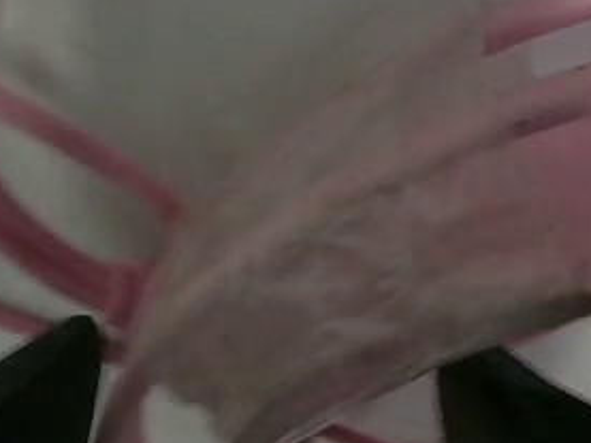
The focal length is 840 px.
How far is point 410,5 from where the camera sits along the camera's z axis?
11.5cm

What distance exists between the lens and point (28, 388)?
0.366 ft

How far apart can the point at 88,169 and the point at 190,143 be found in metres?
0.02

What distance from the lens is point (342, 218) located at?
0.327ft

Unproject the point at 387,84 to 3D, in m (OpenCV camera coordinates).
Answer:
(0.012, -0.019, 0.114)

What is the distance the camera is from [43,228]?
5.45 inches

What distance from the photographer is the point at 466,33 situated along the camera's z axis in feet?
0.37

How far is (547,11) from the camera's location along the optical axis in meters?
0.11

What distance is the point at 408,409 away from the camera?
0.18 meters

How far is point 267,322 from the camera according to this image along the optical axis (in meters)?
0.10

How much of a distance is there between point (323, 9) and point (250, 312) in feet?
0.14

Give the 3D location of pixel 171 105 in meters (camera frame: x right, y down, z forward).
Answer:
(-0.019, -0.018, 0.127)

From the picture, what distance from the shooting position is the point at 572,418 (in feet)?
0.31

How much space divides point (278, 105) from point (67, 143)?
0.03m

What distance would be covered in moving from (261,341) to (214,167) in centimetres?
4.3

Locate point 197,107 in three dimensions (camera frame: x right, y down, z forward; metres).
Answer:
(-0.015, -0.017, 0.128)
